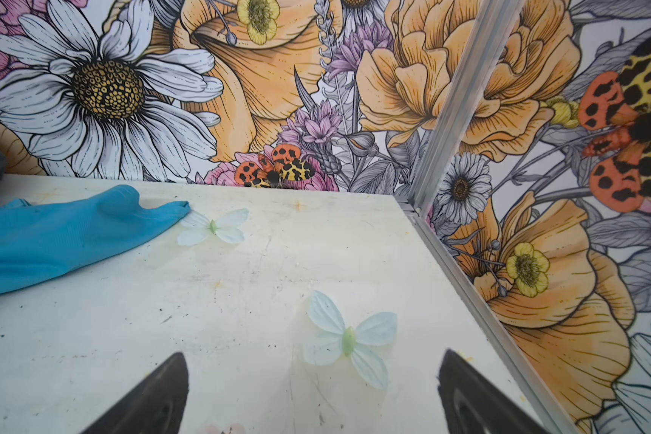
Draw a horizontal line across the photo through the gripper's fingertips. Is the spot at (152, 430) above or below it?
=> Below
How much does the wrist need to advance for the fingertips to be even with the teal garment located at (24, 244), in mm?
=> 151 millimeters
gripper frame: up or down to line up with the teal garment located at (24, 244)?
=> Down
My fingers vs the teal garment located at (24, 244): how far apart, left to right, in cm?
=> Left by 27.7 centimeters
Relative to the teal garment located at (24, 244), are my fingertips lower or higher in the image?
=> Lower
